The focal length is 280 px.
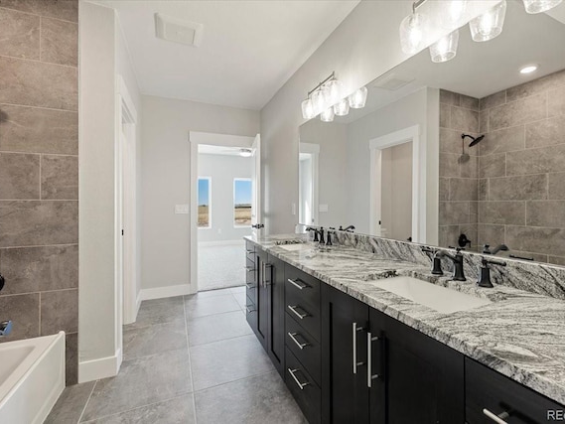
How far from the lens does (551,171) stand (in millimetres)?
997

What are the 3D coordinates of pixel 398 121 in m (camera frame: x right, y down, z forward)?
(0.70, -0.55, 1.68)

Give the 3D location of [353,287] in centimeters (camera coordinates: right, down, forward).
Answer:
(28, 30, 109)

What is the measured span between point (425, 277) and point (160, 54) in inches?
117

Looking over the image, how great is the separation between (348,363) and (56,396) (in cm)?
186

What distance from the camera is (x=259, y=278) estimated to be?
2280mm

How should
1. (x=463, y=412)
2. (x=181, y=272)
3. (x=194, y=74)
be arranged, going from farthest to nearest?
1. (x=181, y=272)
2. (x=194, y=74)
3. (x=463, y=412)

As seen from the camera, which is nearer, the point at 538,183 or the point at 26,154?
the point at 538,183

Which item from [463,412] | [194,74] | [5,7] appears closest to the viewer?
[463,412]

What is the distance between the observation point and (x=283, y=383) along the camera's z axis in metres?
1.89

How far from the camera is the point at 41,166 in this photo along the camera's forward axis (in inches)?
75.2

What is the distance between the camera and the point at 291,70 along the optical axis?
119 inches

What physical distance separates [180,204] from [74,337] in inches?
84.9

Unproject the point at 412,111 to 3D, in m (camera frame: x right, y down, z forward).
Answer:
(0.74, -0.57, 1.57)

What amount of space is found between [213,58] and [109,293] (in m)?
2.29

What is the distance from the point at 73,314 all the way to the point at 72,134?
1.22 m

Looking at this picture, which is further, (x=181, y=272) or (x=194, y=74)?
(x=181, y=272)

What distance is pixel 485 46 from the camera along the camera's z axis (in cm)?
119

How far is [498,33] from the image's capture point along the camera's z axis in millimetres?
1131

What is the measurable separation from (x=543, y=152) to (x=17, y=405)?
2.49 metres

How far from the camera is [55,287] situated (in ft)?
6.40

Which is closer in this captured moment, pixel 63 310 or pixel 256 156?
pixel 63 310

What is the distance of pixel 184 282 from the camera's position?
390cm
